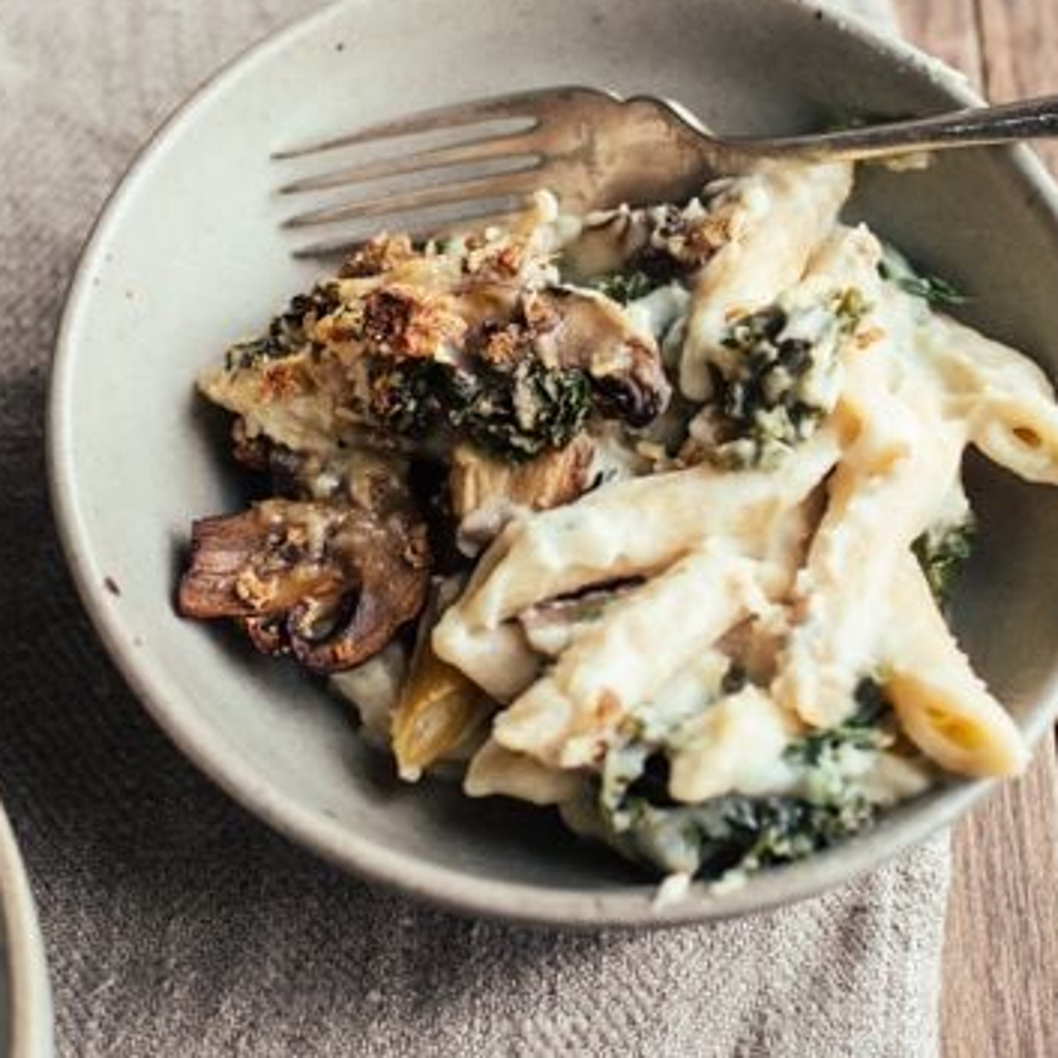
* **the spot at pixel (567, 145) z-depth:** 62 centimeters
* **camera range to the sliced mushroom located at (310, 576):** 58 centimeters
* **measured depth of the gray ceramic plate located at (241, 274):** 62 centimeters
* **depth of the silver fork located at (687, 157):** 61 centimeters
